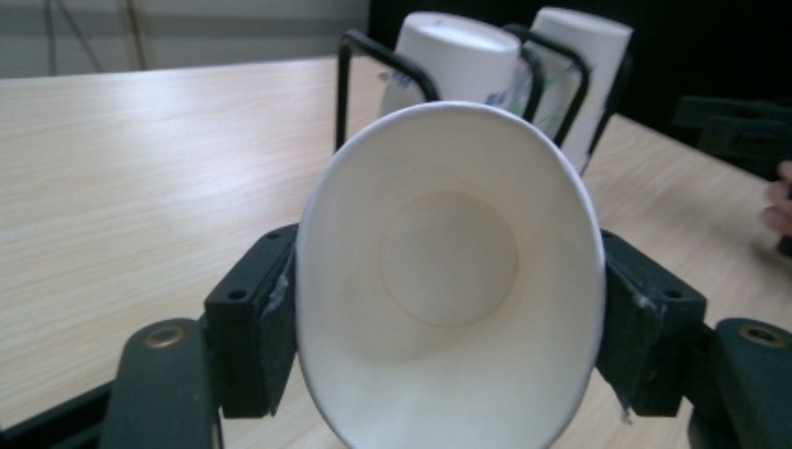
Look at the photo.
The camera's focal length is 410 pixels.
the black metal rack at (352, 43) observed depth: 16.9 centimeters
